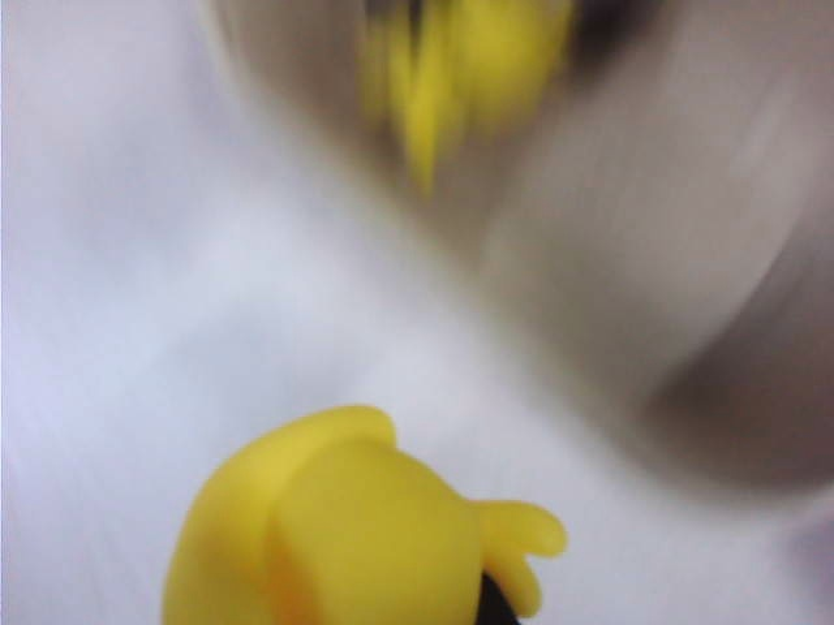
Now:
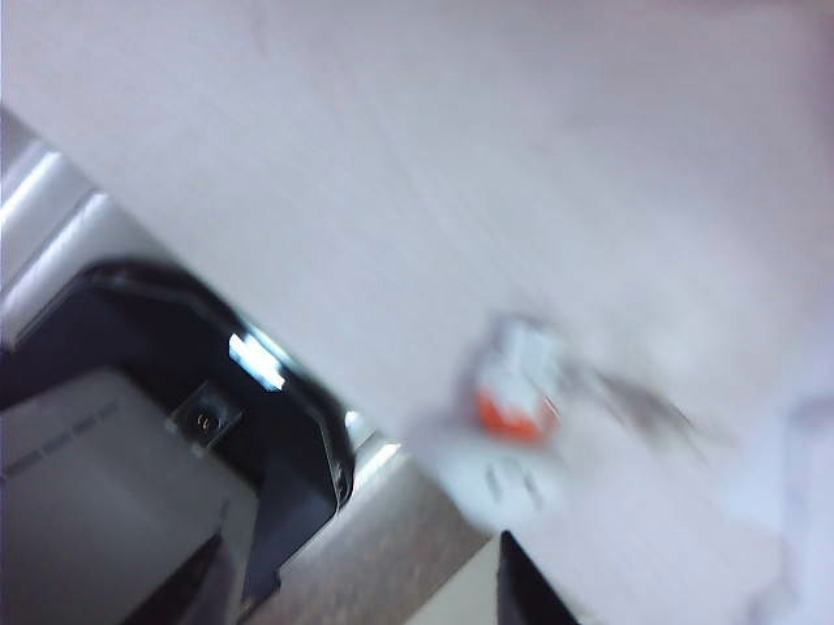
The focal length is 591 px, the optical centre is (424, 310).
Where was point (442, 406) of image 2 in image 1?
out of view
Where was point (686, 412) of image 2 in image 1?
out of view
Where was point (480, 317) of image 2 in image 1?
out of view
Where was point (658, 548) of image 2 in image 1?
out of view
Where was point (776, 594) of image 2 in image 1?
out of view
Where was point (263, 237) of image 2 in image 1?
out of view
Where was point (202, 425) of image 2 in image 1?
out of view
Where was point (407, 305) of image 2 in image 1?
out of view
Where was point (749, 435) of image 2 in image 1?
out of view
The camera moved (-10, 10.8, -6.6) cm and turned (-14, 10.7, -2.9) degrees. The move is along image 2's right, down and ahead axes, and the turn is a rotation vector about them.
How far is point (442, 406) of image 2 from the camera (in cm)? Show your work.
In image 1: out of view, so can't triangulate
Estimated depth ≈ 26.9 cm
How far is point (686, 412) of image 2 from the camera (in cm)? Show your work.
In image 1: out of view, so can't triangulate
Estimated depth ≈ 27.9 cm
